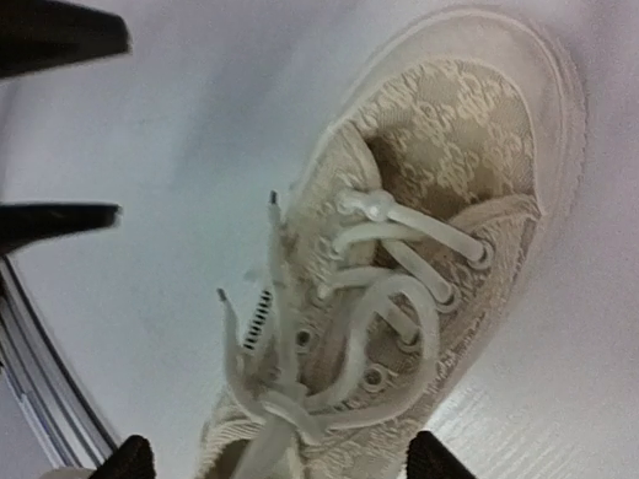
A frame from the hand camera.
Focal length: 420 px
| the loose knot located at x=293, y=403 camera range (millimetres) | 126 |
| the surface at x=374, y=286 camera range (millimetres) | 128 |
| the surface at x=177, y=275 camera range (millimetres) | 240 |
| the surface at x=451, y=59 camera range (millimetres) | 123 |
